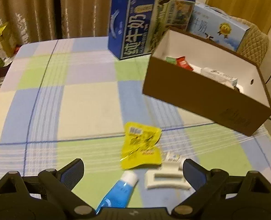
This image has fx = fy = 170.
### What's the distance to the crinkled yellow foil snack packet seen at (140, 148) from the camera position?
~328 mm

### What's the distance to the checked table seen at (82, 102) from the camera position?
~406 mm

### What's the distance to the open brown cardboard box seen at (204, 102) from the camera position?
~395 mm

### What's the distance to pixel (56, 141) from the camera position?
~327 mm

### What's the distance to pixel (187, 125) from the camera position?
~405 mm

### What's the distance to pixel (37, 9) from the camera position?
~1090 mm

